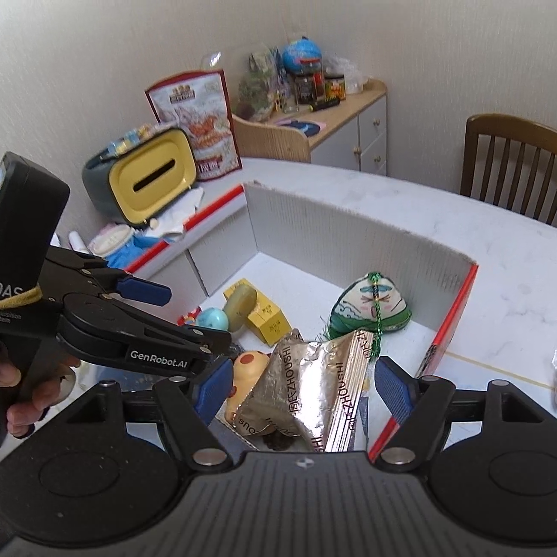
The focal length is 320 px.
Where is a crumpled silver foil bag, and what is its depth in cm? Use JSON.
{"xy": [316, 386], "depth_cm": 18.9}
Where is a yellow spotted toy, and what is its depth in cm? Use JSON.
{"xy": [250, 364], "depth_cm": 25.6}
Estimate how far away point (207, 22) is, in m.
0.609
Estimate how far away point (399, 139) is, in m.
1.072
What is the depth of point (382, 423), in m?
0.259
